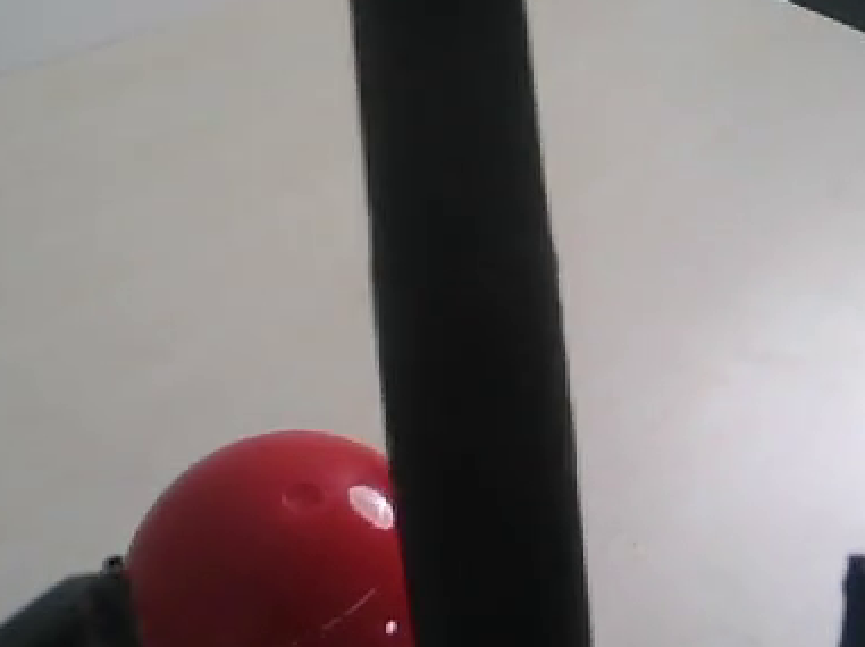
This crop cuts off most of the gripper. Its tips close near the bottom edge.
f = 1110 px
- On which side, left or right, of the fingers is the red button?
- Left.
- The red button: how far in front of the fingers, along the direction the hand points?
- Approx. 138 millimetres.
